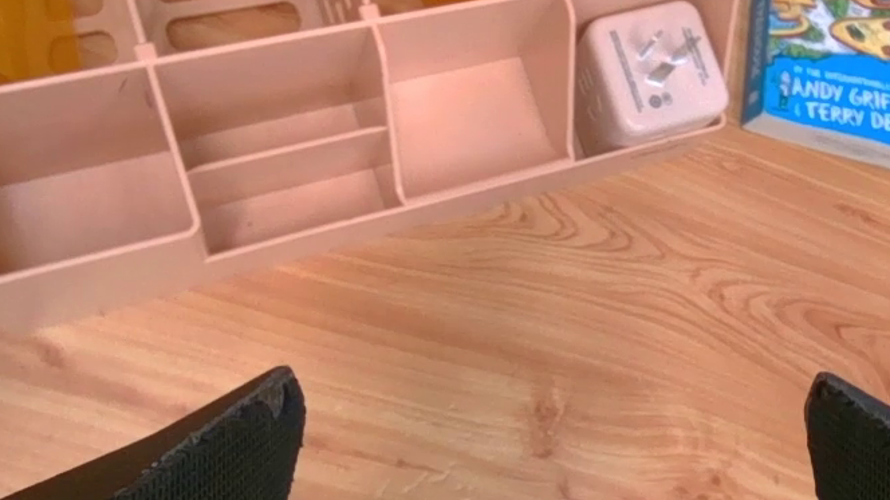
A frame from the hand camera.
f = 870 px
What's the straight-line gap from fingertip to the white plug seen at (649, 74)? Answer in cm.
approx. 26.6 cm
